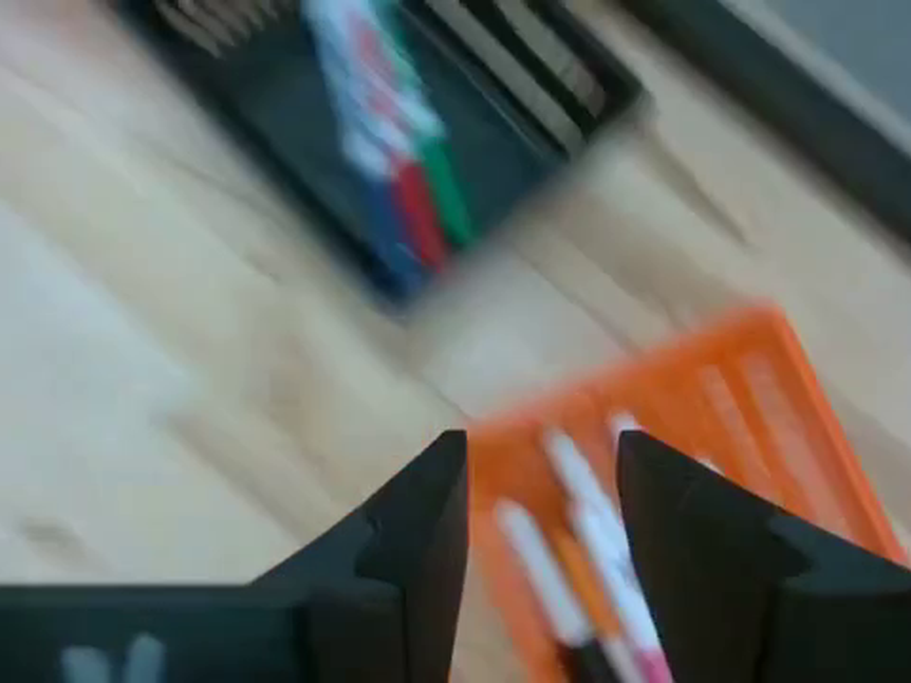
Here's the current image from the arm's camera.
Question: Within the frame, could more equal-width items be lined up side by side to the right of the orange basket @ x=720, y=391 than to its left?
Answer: no

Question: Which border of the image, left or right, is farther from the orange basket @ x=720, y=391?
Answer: left

